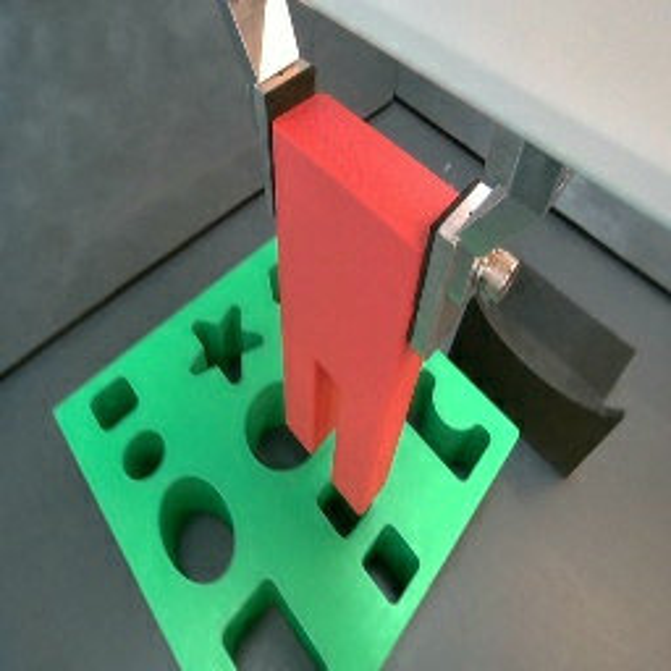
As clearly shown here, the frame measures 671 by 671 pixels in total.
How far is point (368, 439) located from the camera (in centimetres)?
18.1

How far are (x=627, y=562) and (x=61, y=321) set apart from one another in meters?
0.476

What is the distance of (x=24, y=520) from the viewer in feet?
0.944

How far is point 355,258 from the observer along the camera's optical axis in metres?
0.133

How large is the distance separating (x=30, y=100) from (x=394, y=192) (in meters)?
0.362

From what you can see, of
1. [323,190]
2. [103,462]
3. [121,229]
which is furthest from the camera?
[121,229]

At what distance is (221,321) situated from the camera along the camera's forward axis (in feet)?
1.055

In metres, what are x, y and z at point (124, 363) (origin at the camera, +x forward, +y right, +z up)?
(0.295, -0.147, -0.013)

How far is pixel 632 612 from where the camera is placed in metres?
0.282

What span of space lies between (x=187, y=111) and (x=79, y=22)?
0.328 ft

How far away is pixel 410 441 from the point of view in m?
0.280

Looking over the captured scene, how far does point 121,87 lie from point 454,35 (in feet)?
1.297

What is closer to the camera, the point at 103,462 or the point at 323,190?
the point at 323,190

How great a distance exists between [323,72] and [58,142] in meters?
0.295

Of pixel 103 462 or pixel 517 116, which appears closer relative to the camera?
pixel 517 116

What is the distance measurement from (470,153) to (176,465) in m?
0.460

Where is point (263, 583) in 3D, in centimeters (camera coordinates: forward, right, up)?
(23.6, -3.7, -10.6)

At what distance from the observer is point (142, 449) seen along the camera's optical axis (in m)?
0.280

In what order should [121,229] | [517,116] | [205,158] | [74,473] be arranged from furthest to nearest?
[205,158] → [121,229] → [74,473] → [517,116]

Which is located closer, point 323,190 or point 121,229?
point 323,190

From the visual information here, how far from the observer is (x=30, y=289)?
1.122ft

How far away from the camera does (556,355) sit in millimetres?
372

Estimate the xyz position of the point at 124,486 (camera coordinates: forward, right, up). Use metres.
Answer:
(0.253, -0.126, -0.069)
